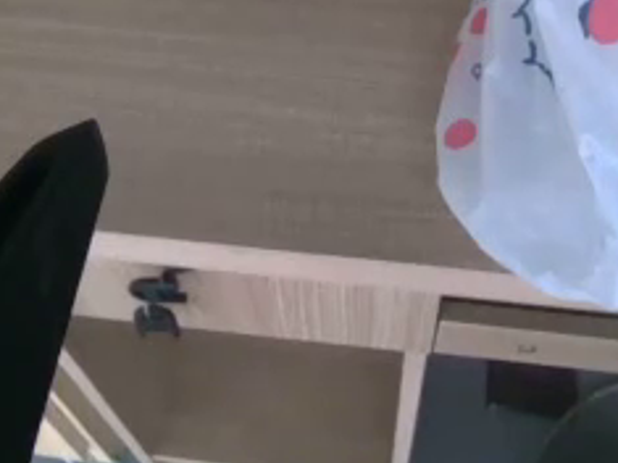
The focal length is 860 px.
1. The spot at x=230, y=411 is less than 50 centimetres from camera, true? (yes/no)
no
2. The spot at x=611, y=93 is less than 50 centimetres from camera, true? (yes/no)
yes
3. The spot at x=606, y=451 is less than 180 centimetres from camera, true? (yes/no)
yes
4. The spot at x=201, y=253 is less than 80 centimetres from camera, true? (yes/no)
yes
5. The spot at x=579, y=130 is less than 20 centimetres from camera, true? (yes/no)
no
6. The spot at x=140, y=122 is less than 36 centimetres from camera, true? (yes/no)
no
